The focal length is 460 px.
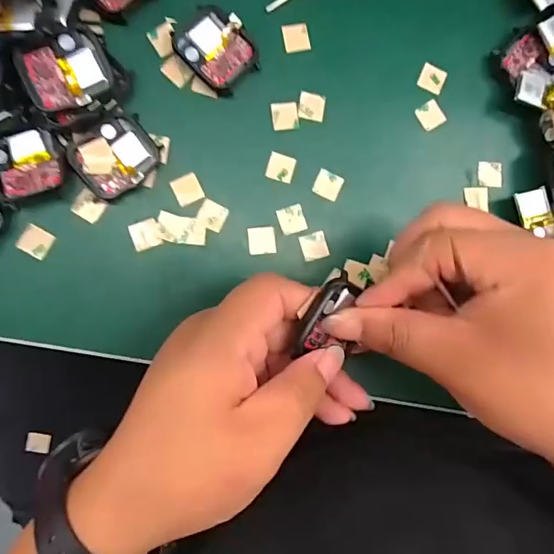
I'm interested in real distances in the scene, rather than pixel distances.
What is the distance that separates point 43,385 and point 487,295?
1.109 feet

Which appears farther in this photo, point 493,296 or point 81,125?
point 81,125

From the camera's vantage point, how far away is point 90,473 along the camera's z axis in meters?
0.206

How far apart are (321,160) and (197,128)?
0.076m

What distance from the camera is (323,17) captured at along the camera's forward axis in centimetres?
27.2

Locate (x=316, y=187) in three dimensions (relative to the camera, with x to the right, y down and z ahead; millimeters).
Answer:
(23, -55, 273)

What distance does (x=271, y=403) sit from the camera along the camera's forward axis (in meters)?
0.200

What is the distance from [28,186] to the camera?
232 mm

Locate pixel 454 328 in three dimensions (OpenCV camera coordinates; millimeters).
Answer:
(76, 21, 208)

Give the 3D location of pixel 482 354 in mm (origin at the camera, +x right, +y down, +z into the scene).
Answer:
(85, 31, 203)

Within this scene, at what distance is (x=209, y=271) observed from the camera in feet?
0.865

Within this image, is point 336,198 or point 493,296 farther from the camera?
point 336,198

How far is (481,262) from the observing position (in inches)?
7.83

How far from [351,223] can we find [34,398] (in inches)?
11.75

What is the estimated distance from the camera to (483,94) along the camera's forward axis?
11.50 inches

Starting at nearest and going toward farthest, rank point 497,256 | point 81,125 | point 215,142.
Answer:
1. point 497,256
2. point 81,125
3. point 215,142

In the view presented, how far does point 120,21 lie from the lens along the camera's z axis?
0.246 meters

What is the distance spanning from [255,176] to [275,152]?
18 mm

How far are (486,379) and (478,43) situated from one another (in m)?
0.211

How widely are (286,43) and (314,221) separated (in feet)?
0.354

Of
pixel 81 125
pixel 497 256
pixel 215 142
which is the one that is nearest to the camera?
pixel 497 256

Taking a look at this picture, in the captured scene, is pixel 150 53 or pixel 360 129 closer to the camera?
pixel 150 53

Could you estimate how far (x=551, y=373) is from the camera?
19.3 cm
